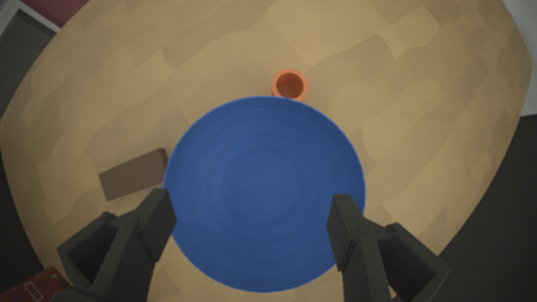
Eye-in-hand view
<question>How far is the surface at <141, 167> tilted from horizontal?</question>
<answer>Around 0 deg.</answer>
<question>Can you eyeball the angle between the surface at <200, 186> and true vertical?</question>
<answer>Around 35 deg.</answer>
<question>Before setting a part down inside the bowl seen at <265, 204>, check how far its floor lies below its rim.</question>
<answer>Around 8 centimetres.</answer>
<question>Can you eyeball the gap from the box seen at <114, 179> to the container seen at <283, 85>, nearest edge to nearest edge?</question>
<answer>Around 13 centimetres.</answer>
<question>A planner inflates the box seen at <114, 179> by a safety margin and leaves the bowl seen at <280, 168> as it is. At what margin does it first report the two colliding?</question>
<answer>Around 4 centimetres.</answer>
